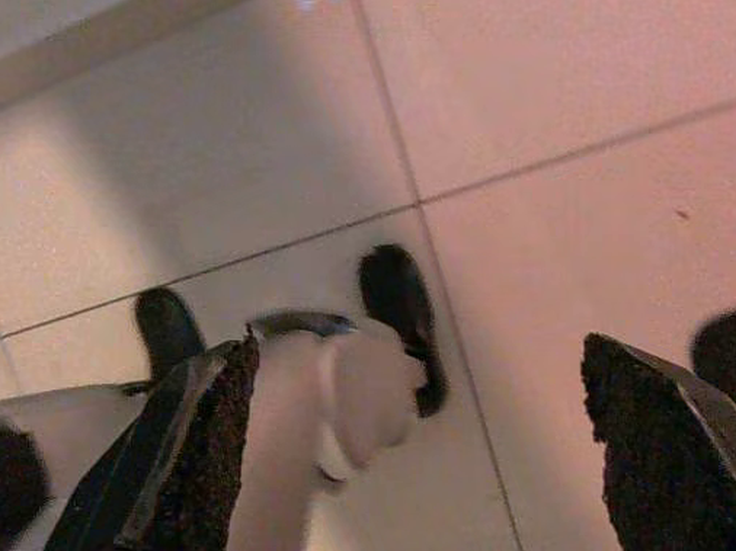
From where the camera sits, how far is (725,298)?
0.600 m

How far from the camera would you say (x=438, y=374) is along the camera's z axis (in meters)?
0.677

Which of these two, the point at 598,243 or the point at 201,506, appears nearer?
the point at 201,506

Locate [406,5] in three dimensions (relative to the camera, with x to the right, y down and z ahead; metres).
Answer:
(0.041, -0.289, 0.633)

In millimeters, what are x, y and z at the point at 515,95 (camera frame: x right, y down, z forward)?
(155, -190, 622)

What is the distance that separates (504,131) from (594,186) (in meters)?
0.110

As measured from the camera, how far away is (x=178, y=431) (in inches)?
3.22

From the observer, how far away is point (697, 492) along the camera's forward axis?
0.248 ft

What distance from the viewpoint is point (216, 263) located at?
690 mm

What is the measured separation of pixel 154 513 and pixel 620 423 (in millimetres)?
74

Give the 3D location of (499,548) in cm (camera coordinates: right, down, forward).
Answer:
(15.4, 31.9, 67.8)

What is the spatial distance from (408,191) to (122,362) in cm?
40.6

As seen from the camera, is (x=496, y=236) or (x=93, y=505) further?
(x=496, y=236)

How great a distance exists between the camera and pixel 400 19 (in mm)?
635

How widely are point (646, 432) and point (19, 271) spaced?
80.9 cm

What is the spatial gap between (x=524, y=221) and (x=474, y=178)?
70 millimetres

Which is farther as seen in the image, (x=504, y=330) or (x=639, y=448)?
(x=504, y=330)

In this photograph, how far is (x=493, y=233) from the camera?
0.630 meters

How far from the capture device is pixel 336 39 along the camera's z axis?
645mm

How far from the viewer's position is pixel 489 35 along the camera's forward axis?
62.3 cm

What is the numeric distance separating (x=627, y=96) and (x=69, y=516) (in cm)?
64.9
